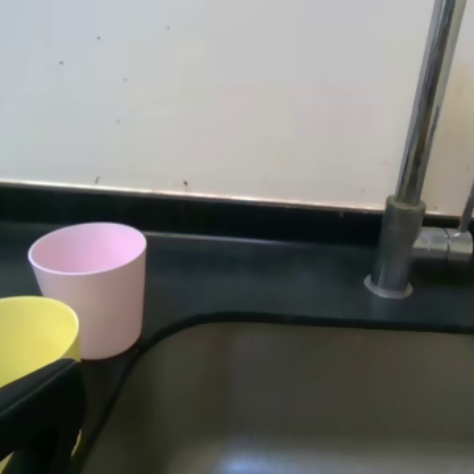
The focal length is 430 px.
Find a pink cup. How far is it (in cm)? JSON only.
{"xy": [90, 256], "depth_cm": 33.8}
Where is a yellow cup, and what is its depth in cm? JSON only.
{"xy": [4, 336], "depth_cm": 25.2}
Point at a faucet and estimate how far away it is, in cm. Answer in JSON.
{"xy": [408, 241], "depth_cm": 39.8}
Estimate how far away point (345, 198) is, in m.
0.504
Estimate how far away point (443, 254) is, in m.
0.409
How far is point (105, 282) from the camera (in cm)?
29.1
